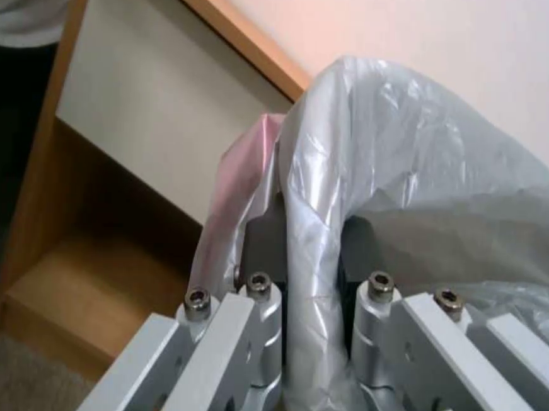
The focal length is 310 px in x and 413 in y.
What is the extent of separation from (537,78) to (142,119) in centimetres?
76.3

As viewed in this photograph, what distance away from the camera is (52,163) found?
1.209ft

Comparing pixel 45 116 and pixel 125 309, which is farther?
pixel 125 309

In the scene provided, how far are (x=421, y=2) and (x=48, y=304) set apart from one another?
740mm

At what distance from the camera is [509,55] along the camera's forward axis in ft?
2.04

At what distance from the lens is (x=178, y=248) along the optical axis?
0.65 m

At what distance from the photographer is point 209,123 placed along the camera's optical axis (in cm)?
33.1

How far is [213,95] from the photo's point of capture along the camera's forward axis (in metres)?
0.32

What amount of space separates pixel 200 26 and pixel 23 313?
0.38 metres

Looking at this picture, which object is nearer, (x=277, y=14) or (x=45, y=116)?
(x=45, y=116)

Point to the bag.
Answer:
(413, 170)

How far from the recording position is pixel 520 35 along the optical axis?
60.7 centimetres

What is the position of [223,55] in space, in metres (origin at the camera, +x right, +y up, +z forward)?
(-0.050, 0.111, 0.304)

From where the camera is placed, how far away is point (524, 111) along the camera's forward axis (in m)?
0.66

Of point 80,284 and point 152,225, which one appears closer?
point 80,284

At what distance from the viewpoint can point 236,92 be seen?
317 millimetres

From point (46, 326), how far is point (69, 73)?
0.883 feet

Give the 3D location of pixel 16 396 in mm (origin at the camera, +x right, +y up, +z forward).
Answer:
(-348, -194, 410)
